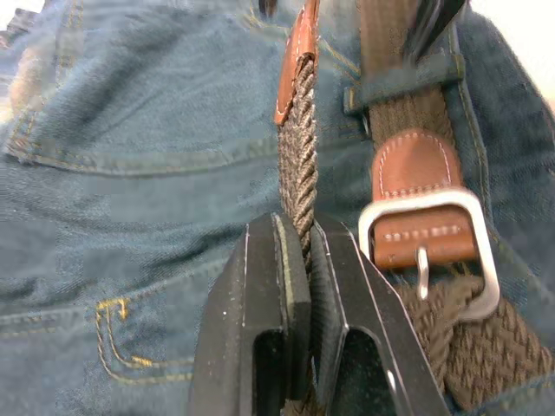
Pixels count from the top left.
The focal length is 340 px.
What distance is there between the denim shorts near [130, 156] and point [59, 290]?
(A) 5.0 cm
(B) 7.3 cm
B
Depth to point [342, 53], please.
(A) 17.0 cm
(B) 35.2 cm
A
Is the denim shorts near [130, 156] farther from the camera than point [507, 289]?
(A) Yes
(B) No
A
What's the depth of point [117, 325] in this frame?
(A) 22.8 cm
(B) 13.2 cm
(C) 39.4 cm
B
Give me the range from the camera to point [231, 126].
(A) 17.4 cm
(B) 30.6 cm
A
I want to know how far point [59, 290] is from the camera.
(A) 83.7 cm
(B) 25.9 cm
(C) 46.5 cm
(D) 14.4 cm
D
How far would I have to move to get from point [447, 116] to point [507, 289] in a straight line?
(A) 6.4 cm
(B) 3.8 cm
A
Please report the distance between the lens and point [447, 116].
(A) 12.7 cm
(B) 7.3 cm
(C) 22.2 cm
A
